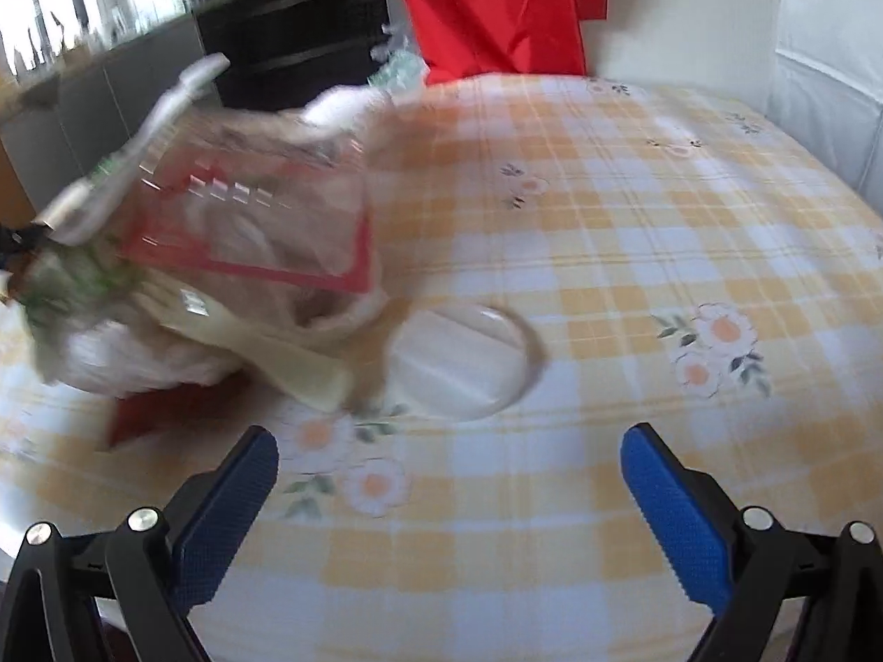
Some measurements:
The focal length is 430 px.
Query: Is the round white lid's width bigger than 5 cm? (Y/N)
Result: Y
